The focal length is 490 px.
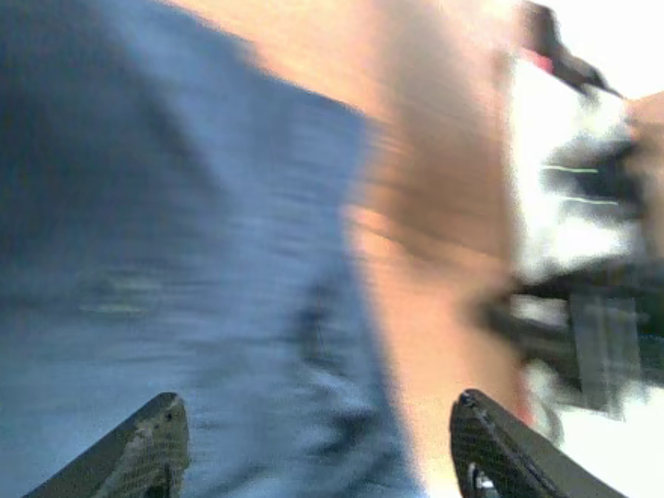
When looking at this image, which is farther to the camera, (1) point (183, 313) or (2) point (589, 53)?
(2) point (589, 53)

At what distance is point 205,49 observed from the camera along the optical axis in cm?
25.0

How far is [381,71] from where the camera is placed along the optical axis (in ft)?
1.19

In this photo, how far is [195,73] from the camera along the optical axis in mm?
244

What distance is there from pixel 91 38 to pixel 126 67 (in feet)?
0.06

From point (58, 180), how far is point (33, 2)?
72 mm

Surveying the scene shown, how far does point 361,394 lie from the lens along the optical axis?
1.018ft

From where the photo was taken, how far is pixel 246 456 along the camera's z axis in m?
0.24

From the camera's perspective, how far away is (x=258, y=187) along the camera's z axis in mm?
266

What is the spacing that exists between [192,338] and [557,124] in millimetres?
547

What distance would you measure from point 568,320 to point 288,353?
0.15m

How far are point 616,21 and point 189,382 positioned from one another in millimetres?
710

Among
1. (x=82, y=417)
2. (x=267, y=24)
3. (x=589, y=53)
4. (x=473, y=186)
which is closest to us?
(x=82, y=417)

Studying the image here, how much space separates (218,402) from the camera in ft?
0.77

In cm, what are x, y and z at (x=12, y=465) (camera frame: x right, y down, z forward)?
(-11.4, 7.7, 17.1)

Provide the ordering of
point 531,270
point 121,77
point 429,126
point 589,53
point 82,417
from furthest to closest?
point 589,53 → point 531,270 → point 429,126 → point 121,77 → point 82,417

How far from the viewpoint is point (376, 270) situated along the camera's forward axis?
0.33 meters

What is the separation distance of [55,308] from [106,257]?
2.8 cm

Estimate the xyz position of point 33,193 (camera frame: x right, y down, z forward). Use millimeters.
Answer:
(-114, -21, 184)

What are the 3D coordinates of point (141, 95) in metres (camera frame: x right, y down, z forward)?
(-0.087, -0.070, 0.220)

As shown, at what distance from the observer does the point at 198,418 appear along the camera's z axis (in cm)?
22.5

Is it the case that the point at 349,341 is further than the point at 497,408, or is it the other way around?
the point at 349,341

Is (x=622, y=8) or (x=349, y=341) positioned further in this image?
(x=622, y=8)
